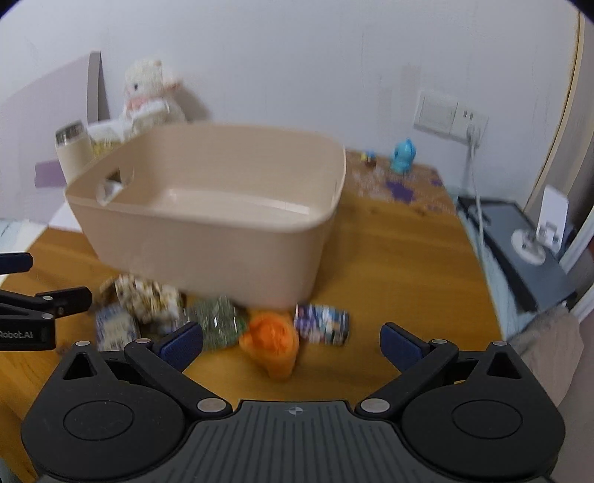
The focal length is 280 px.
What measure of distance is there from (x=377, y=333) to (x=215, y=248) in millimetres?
176

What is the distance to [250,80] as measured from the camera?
1.635ft

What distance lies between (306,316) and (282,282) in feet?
0.144

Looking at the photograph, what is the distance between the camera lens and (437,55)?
39.0 cm

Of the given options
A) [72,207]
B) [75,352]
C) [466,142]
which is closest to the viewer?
[75,352]

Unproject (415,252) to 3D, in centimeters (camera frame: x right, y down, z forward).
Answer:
(16.1, -1.0, 35.2)

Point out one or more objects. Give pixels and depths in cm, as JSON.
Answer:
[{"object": "wooden table", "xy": [389, 260], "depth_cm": 33.8}]

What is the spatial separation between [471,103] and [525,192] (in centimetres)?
30.5

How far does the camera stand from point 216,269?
22.4cm

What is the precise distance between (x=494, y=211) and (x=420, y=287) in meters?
0.394

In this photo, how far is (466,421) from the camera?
0.045 metres

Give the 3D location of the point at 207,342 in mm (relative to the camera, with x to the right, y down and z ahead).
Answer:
(-78, 72, 227)

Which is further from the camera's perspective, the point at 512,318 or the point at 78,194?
the point at 512,318

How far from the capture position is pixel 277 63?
46.6cm

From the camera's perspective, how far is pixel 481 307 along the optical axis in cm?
29.1

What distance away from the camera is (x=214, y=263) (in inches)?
8.63

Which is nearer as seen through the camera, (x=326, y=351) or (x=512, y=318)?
(x=326, y=351)

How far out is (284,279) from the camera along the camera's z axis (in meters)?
0.226
